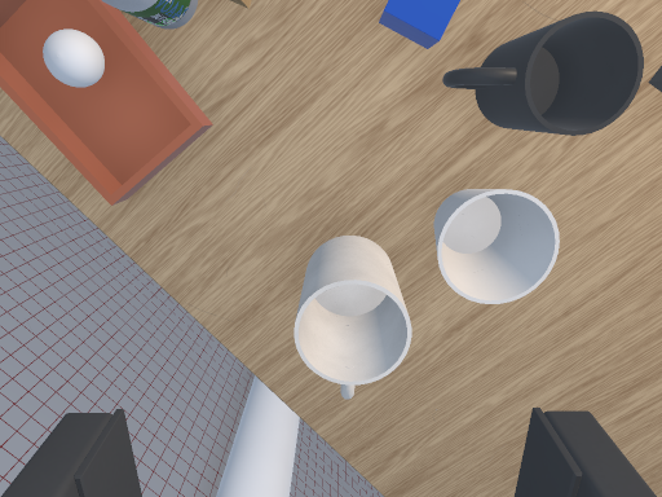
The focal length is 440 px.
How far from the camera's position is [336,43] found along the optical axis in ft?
1.113

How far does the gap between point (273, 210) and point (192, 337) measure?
1.393 feet

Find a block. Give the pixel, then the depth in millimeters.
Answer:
(419, 18), 294 millimeters

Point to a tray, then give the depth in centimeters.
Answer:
(105, 110), 35.5 centimeters

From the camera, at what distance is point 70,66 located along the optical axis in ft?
1.018

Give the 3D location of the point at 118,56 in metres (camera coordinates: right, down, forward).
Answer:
(-0.167, -0.151, 0.343)

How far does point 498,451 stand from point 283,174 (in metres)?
0.356

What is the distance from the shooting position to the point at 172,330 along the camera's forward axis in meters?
0.692

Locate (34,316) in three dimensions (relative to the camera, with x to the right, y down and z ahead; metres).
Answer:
(-0.346, 0.079, 0.510)

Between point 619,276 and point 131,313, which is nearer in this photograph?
point 619,276

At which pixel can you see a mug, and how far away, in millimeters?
(352, 315), 405 millimeters

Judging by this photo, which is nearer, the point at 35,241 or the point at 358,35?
the point at 358,35

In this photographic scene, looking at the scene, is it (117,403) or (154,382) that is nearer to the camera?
(117,403)

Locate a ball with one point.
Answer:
(74, 57)

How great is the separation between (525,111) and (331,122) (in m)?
0.150

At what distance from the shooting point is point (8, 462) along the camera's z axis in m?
0.389

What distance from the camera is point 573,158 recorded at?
36.2 cm

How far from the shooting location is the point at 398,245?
0.388 m

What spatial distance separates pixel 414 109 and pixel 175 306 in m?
0.552

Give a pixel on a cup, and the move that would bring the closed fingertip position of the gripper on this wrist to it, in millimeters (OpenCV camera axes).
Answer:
[495,243], offset (142, -43, 294)

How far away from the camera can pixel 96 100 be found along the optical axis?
353mm

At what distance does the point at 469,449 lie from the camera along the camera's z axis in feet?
1.485
